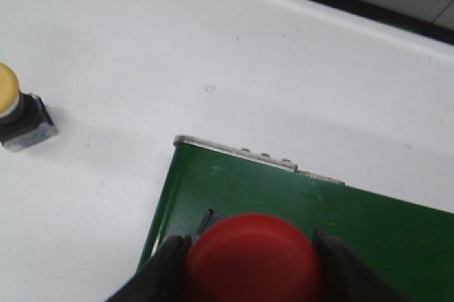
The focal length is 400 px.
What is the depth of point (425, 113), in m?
0.36
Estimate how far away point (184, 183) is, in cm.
24.3
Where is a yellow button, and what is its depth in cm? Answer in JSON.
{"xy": [3, 84], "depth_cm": 24.2}
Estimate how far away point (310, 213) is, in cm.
25.0
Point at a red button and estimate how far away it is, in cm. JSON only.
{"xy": [252, 286], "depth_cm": 10.5}
